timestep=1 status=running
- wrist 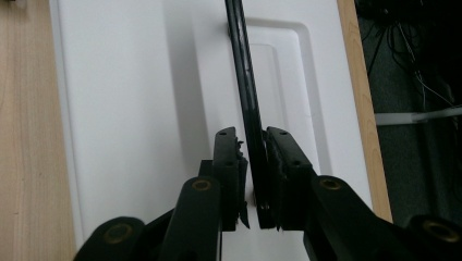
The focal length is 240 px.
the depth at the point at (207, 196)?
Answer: About 6.7 cm
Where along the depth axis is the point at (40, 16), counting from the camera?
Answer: About 22.4 cm
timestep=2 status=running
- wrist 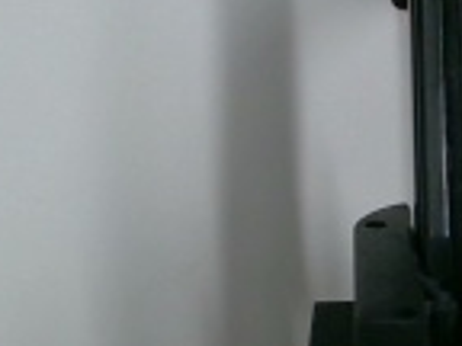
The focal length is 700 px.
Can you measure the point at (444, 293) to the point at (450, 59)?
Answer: About 3.3 cm
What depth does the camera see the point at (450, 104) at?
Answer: About 9.3 cm
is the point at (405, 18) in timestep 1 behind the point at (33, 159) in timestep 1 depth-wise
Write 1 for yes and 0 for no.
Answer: 1
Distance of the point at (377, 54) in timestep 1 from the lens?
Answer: About 135.2 cm
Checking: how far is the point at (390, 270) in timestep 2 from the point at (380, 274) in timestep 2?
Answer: About 0.2 cm
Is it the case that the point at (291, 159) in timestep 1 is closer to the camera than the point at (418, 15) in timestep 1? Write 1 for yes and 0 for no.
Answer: 1
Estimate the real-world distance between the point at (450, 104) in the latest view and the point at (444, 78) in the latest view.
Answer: About 0.4 cm
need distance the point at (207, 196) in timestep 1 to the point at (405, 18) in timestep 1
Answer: About 181.2 cm
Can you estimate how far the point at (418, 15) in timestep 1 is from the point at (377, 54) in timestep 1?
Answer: About 35.9 cm
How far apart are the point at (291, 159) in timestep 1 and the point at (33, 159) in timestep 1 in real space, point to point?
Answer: About 23.8 cm
